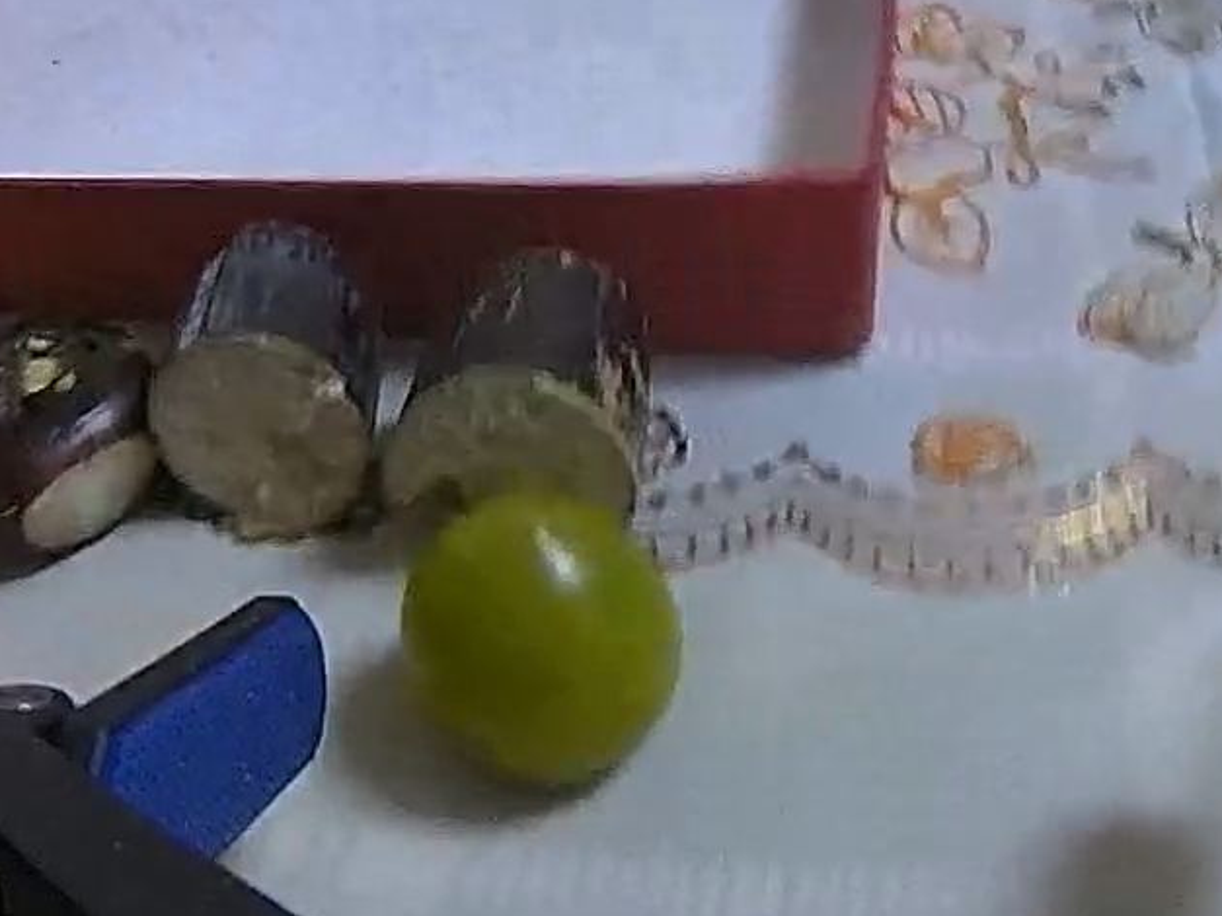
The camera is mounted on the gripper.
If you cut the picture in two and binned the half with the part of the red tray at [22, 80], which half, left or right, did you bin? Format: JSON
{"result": "left"}
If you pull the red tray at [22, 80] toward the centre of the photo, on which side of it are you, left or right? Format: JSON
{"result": "right"}
